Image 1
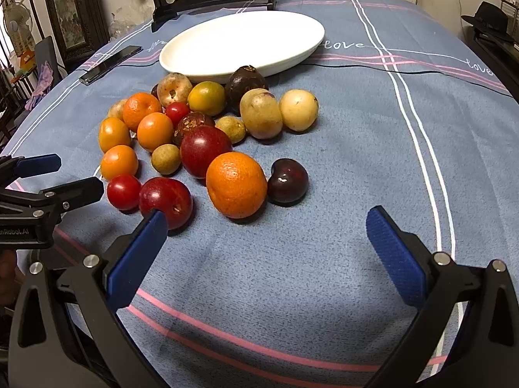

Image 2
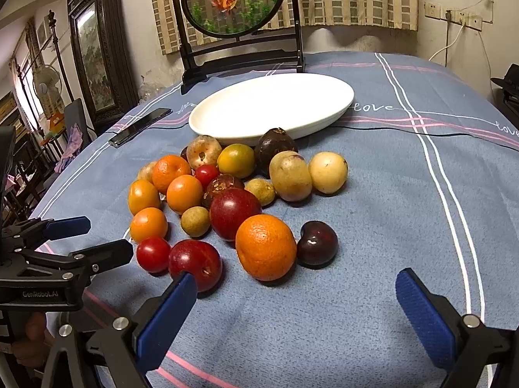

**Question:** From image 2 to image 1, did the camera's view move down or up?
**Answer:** Down

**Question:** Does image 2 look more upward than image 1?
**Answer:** Yes

